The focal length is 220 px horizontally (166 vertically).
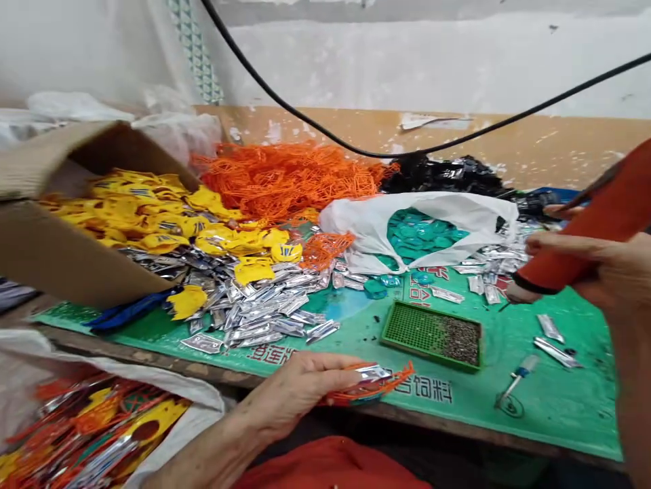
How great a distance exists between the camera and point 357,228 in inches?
19.02

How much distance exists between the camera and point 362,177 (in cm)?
59.0

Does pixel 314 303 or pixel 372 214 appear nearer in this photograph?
pixel 314 303

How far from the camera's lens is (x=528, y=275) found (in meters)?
0.206

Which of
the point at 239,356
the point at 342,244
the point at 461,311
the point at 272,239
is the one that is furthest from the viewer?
the point at 272,239

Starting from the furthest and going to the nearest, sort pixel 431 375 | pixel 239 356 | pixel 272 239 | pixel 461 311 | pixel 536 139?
pixel 536 139
pixel 272 239
pixel 461 311
pixel 239 356
pixel 431 375

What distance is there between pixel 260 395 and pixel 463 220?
573mm

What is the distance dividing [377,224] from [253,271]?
0.943ft

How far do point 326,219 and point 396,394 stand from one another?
0.456 meters

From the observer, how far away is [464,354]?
28.0 centimetres

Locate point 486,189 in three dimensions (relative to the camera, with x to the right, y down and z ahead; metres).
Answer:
(0.466, -0.211, 0.587)

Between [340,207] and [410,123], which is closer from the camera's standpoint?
[340,207]

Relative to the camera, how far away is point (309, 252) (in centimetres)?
50.2

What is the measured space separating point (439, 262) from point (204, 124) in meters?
0.762

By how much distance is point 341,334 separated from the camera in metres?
0.340

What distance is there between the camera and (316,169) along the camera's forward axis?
0.676 metres

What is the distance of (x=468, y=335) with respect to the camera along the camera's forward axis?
0.991 ft

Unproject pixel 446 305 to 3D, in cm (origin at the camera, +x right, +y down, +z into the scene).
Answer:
(22.4, 15.1, 37.7)

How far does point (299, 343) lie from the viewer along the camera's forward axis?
331 mm

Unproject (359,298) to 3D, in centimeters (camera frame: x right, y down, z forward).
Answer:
(6.6, 13.6, 40.2)

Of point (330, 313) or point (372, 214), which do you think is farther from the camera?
point (372, 214)

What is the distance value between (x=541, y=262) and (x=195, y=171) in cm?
77.7

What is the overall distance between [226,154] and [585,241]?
33.00 inches
